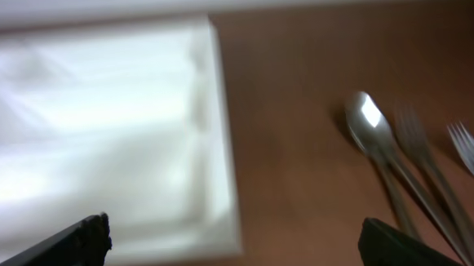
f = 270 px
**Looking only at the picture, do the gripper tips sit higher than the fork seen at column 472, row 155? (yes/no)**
no

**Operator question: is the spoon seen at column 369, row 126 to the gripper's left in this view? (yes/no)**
no

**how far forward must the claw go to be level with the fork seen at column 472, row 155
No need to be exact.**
approx. 16 centimetres

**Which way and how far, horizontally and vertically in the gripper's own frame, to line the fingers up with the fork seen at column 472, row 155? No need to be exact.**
24 centimetres to the right / 6 centimetres down

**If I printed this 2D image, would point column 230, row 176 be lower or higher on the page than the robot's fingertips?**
higher

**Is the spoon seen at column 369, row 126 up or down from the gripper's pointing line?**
down

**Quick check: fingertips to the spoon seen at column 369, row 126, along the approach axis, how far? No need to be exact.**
approx. 19 centimetres

